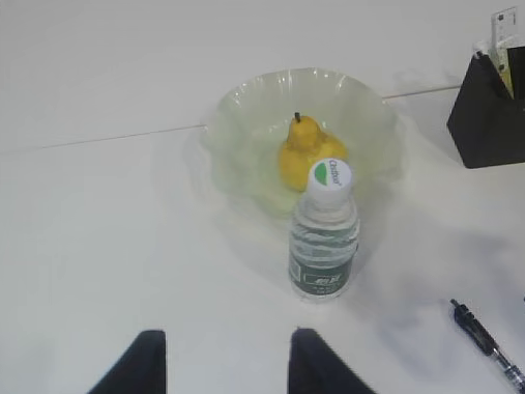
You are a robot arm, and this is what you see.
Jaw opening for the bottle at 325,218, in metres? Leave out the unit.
0.055
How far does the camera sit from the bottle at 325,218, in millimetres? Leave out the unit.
392
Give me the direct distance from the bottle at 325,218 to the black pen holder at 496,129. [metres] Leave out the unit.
0.255
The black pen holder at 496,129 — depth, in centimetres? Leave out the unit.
52.0
